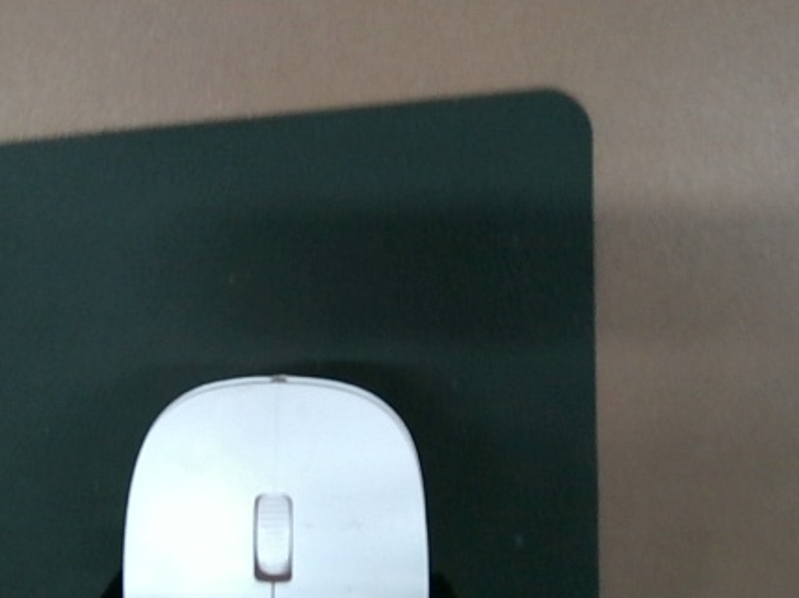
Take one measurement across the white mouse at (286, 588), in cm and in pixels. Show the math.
Physical size ≈ 5.5 cm
Endpoints: (123, 588), (426, 588)
Size in pixels = 426 - 123 = 303 px
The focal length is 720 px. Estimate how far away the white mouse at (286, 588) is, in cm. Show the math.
Distance from the camera = focal length · physical size / size in pixels = 720 · 5.5 / 303 = 13.1 cm
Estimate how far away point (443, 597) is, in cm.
14.6
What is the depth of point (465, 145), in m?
0.161
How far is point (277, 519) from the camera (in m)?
0.130
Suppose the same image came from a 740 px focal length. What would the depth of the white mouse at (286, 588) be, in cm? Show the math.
Distance from the camera = focal length · physical size / size in pixels = 740 · 5.5 / 303 = 13.4 cm
